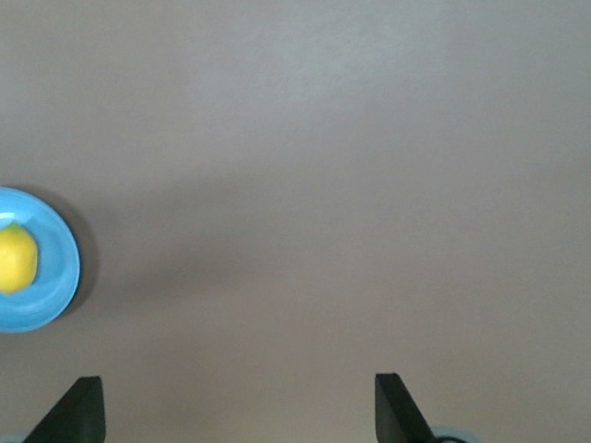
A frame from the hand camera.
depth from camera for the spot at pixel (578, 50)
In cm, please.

59.1 cm.

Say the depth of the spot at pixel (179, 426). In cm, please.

69.2 cm.

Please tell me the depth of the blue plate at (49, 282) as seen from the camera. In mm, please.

618 mm.

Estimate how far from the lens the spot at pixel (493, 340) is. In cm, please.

68.6 cm.

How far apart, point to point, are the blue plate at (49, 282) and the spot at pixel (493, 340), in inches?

25.0 in.

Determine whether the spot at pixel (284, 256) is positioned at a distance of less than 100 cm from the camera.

Yes.

